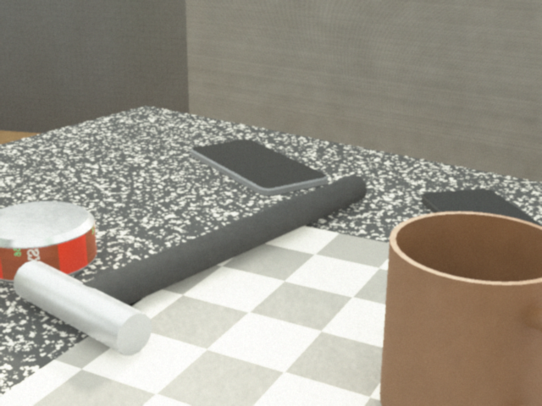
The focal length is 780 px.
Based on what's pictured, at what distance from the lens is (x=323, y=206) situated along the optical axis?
65.4cm

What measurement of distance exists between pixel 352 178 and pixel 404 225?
0.938ft

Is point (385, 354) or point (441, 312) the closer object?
point (441, 312)

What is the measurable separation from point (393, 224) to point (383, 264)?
0.086 meters

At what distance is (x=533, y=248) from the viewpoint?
0.415 meters

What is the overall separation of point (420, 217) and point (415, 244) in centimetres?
1.5

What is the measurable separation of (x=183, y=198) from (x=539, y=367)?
1.374 feet

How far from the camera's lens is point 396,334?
0.388 meters

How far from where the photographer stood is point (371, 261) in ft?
1.935

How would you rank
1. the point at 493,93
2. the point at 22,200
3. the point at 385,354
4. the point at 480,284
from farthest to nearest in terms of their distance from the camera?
the point at 493,93 > the point at 22,200 > the point at 385,354 > the point at 480,284

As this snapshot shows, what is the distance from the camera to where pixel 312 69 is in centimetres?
101.0

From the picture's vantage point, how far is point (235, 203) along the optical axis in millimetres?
710

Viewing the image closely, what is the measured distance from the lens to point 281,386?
43.4cm

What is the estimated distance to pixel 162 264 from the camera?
20.90 inches

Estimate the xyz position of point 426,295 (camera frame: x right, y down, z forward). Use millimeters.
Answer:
(73, 43, 364)

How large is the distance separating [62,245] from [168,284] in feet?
0.271

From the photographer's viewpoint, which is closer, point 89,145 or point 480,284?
point 480,284

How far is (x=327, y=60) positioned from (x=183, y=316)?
56.3cm

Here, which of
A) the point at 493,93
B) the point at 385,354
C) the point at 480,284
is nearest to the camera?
the point at 480,284

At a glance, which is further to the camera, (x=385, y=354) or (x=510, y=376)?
(x=385, y=354)

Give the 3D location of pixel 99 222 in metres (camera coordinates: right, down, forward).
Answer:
(-0.147, 0.017, 0.665)

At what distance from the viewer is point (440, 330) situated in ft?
1.193

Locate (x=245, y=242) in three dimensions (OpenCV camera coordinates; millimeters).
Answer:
(-20, 30, 587)
